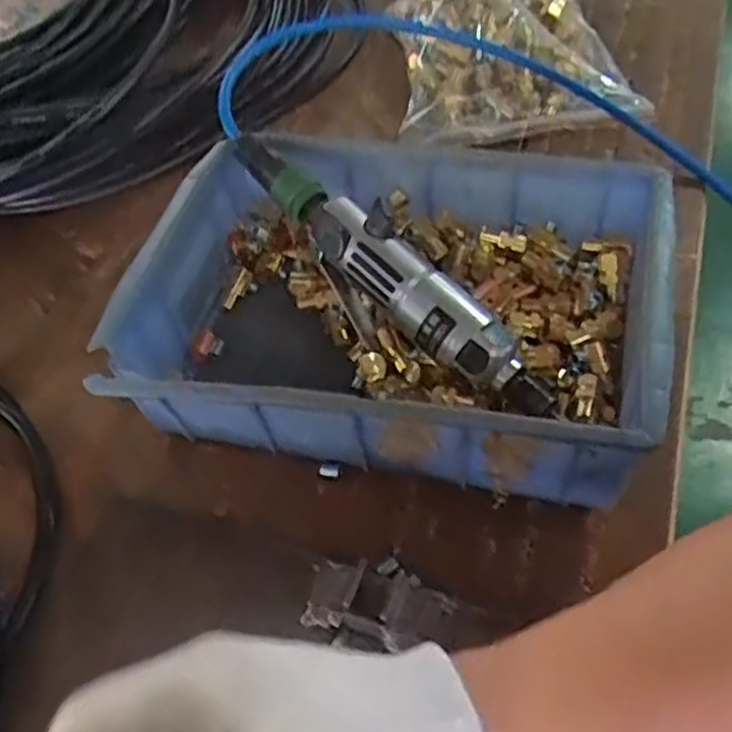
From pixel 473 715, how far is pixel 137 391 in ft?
0.791

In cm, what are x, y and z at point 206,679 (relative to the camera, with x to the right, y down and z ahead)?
(-4.9, 9.7, 23.8)

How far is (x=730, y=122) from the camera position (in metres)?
1.711

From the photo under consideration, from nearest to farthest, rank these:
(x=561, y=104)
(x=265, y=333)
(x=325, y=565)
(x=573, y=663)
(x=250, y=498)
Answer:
(x=573, y=663)
(x=325, y=565)
(x=250, y=498)
(x=265, y=333)
(x=561, y=104)

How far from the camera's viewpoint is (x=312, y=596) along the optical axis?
383 mm

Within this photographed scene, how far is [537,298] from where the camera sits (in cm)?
48.5

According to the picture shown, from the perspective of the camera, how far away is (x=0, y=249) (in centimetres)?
59.1

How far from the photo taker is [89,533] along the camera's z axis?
0.426 metres

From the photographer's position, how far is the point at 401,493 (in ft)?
1.421

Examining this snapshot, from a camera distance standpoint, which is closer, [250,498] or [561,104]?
[250,498]

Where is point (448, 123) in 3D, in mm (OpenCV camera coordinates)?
(65, -191, 603)

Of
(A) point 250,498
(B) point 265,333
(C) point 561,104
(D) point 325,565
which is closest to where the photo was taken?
(D) point 325,565

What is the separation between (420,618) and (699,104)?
1.685ft

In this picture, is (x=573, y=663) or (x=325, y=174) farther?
(x=325, y=174)

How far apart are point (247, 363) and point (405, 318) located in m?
0.107

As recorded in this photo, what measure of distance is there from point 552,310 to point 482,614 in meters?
0.195

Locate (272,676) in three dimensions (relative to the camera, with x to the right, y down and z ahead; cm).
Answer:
(-3.0, 9.9, 24.4)

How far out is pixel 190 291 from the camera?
48.7cm

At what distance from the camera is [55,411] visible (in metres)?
0.489

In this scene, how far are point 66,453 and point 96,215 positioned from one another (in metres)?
0.225

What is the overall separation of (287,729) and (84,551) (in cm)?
23.4

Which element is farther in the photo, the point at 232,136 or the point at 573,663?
the point at 232,136

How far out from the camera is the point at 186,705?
23.1cm
